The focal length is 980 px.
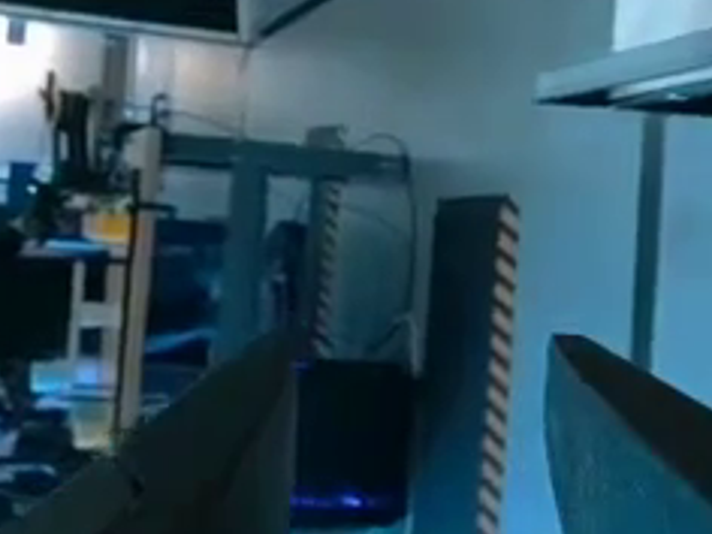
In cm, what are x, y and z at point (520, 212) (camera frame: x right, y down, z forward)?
(42.7, -14.4, 254.5)

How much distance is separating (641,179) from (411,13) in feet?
4.907

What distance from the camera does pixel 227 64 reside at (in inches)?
221.30

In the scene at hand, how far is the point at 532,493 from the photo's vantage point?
242.0 cm

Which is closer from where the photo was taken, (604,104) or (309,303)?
(604,104)

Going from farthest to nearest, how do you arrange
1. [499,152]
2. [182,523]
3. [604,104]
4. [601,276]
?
[499,152], [601,276], [604,104], [182,523]

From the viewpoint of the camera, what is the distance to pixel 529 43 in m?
2.566

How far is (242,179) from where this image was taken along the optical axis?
3.211 metres

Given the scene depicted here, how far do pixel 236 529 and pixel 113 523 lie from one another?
0.011 metres

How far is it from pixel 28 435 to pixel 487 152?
1956mm

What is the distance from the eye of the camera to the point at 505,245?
261.9 cm

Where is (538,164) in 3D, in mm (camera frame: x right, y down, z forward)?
(463, -263, 2477)

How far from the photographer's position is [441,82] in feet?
10.098

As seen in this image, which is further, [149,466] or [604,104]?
[604,104]

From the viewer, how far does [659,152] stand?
2019mm

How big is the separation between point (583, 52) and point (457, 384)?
1020 mm

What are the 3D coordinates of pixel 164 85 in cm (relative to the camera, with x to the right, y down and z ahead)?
(-109.6, -104.0, 553.6)

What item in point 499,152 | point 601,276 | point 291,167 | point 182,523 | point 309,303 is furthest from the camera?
point 309,303

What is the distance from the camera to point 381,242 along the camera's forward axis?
3.448 m

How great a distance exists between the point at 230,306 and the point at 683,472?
317.8 centimetres

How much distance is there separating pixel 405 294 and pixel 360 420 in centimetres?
44.2

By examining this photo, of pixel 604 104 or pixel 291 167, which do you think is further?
pixel 291 167

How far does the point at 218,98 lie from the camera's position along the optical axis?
5.595m
